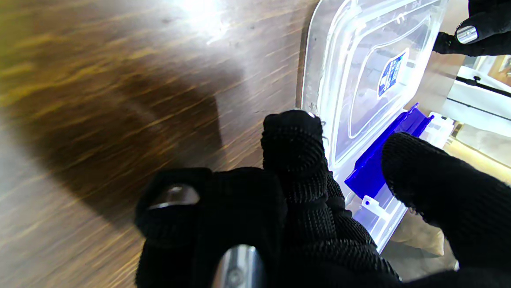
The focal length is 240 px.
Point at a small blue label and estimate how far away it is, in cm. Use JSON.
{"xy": [396, 62], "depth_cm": 22.4}
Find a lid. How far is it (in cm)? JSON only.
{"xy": [356, 25], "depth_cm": 13.0}
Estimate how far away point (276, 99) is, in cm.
12.7
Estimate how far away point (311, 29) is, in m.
0.122
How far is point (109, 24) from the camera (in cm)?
6.2
